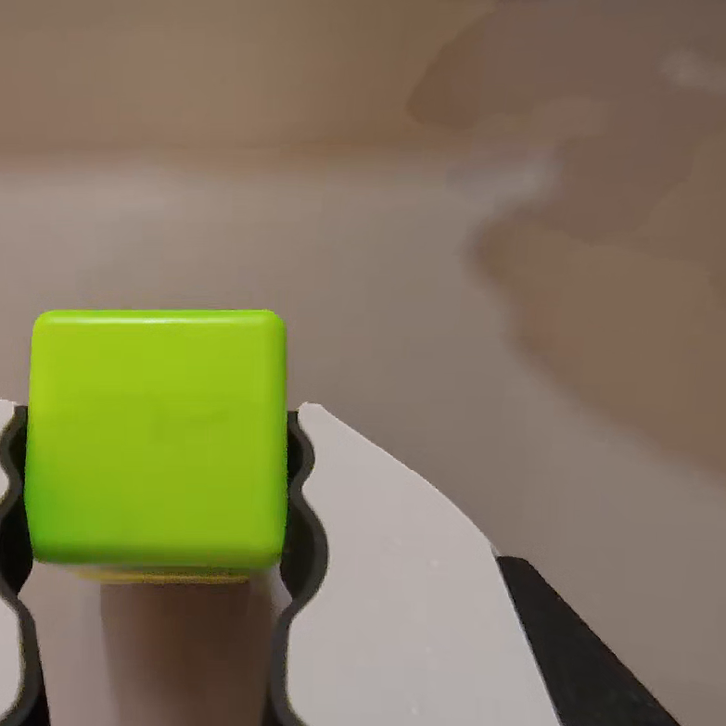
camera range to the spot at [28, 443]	11 centimeters.
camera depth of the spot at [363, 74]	24 centimeters.
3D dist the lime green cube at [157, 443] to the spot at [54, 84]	15 centimeters.
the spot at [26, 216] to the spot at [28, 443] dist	12 centimeters.
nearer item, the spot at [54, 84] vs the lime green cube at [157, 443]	The lime green cube at [157, 443].
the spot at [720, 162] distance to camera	25 centimeters.
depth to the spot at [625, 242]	24 centimeters.
